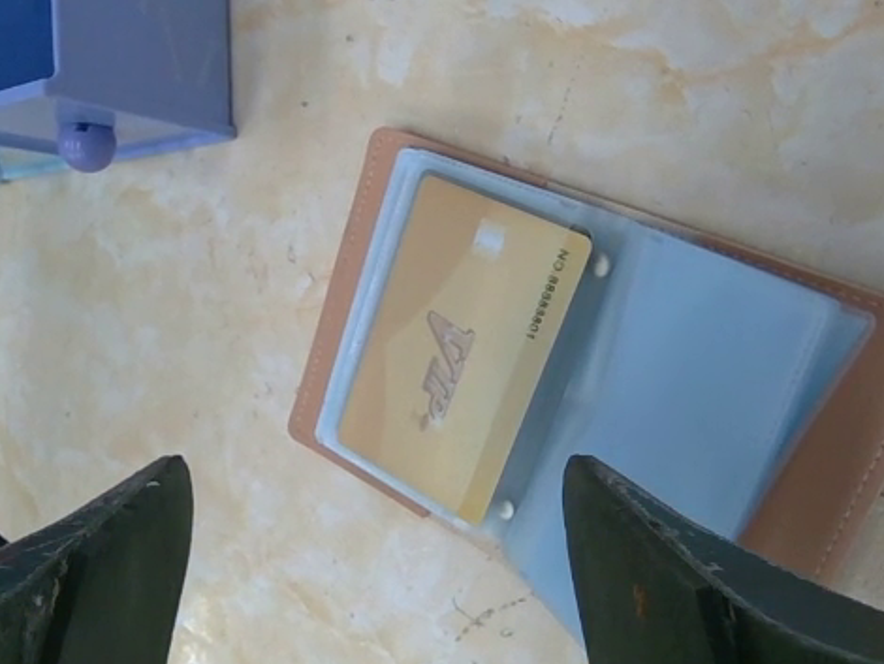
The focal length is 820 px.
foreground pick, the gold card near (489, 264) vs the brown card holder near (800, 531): the brown card holder
